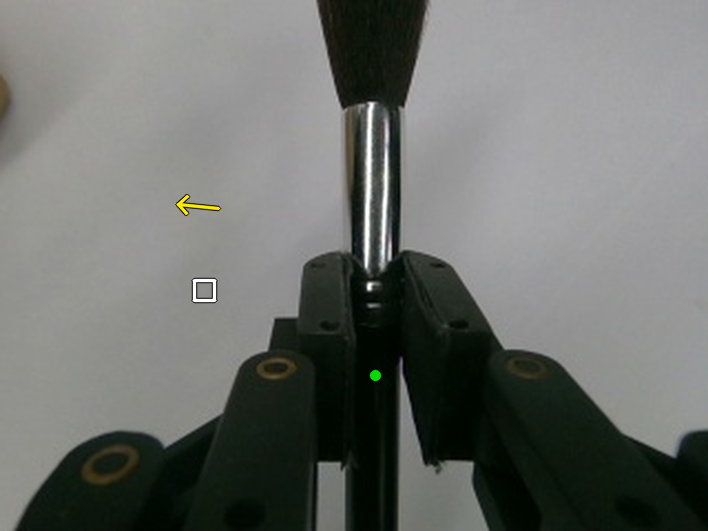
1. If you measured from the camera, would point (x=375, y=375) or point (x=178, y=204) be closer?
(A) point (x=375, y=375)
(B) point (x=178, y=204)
(A) point (x=375, y=375)
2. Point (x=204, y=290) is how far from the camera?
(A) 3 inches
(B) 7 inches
(B) 7 inches
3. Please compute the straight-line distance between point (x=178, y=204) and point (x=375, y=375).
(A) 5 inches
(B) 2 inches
(A) 5 inches
